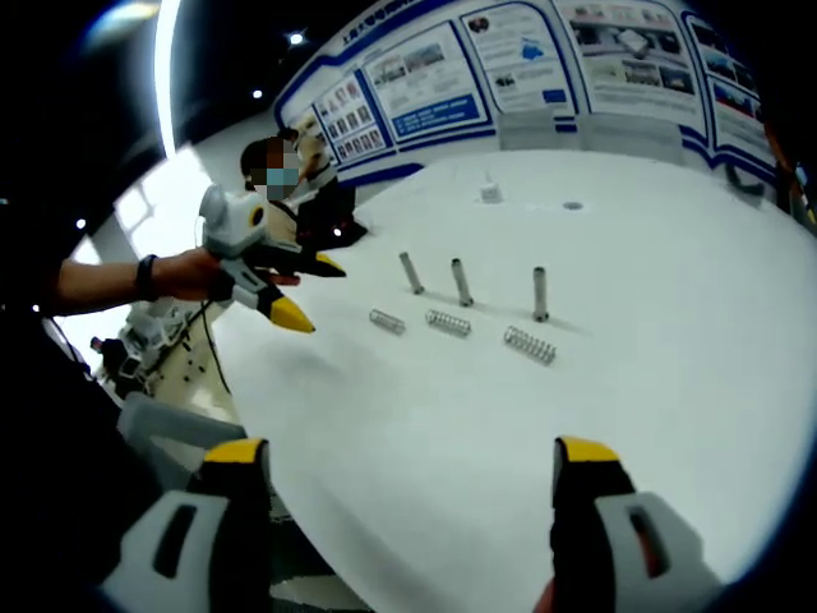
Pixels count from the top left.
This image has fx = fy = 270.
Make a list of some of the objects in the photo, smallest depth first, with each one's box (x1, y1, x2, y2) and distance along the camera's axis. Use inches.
1. metal spring: [504, 326, 557, 365], 8.4 in
2. metal cylindrical rod: [534, 267, 549, 322], 9.5 in
3. metal spring: [426, 309, 471, 337], 10.6 in
4. metal cylindrical rod: [452, 258, 474, 306], 11.6 in
5. metal spring: [369, 309, 406, 335], 12.8 in
6. metal cylindrical rod: [400, 252, 424, 295], 13.5 in
7. small white box: [481, 183, 502, 204], 18.8 in
8. blue white poster board: [314, 74, 386, 163], 100.1 in

